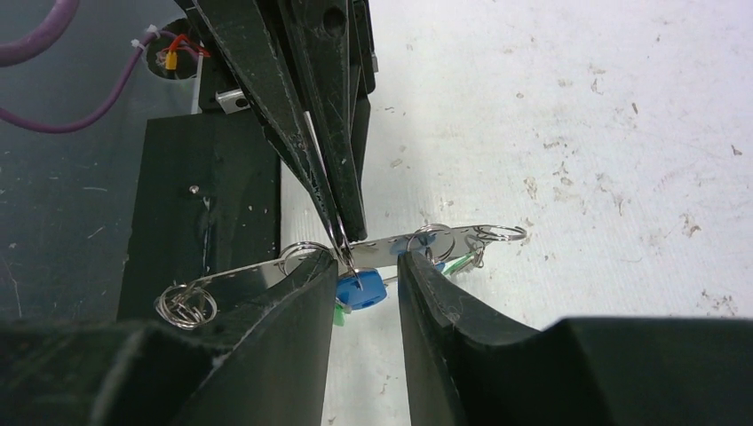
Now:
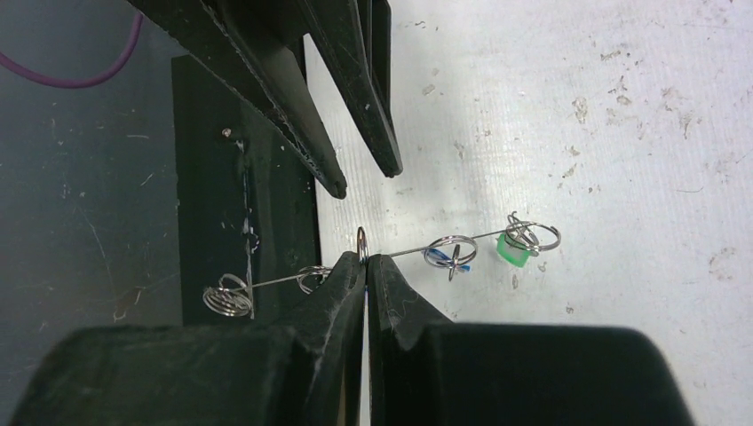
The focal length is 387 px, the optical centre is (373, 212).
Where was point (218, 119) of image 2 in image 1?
[187, 176]
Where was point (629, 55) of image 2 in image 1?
[566, 146]
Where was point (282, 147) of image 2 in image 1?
[250, 207]
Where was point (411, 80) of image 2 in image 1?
[380, 154]
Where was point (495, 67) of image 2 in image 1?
[455, 147]
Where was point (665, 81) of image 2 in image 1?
[597, 168]
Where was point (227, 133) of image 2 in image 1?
[195, 190]
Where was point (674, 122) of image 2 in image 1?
[609, 201]
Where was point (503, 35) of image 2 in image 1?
[462, 123]
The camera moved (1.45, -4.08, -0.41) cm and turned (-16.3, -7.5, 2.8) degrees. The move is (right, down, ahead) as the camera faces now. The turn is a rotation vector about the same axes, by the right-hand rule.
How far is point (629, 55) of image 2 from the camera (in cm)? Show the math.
Match in image 1: (566, 146)
Lens distortion: small
Without the rotation = (566, 146) rotated by (16.3, 7.5, -2.8) degrees = (653, -1)
Shift in y = -1 − 55 = -56 px
Pixels from centre = -1 − 212 = -213 px
Depth = (focal length × move down − pixels from centre × move ahead) / shift = (387 × (-4.08) − (-213) × (-0.41)) / (-56) = (-1578.96 − 87.33) / (-56) = -1666.29 / (-56) = 29.8 cm
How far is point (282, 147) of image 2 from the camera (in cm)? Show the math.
Match in image 1: (250, 207)
Lens distortion: small
Without the rotation = (250, 207) rotated by (16.3, 7.5, -2.8) degrees = (297, 100)
Shift in y = 100 − 147 = -47 px
Pixels from centre = 100 − 212 = -112 px
Depth = (focal length × move down − pixels from centre × move ahead) / shift = (387 × (-4.08) − (-112) × (-0.41)) / (-47) = (-1578.96 − 45.92) / (-47) = -1624.88 / (-47) = 34.6 cm
